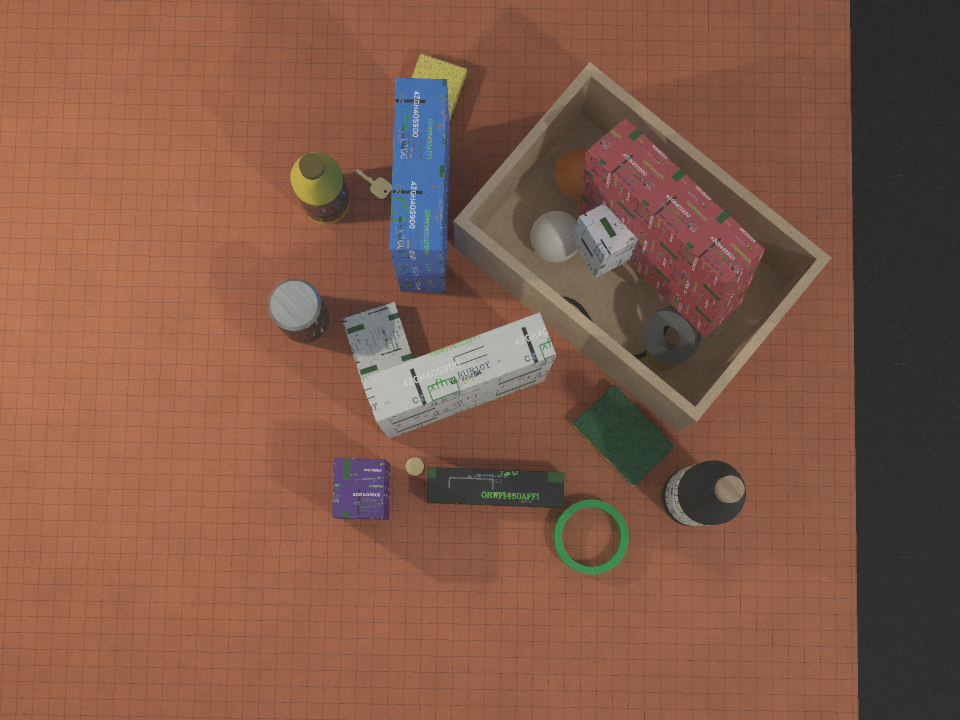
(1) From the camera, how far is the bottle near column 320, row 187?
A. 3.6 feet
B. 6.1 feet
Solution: B
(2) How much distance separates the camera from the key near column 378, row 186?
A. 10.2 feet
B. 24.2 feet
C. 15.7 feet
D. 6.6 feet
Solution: D
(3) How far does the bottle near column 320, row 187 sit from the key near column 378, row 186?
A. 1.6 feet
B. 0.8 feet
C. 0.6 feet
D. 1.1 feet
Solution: C
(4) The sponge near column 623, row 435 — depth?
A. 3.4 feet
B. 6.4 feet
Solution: B
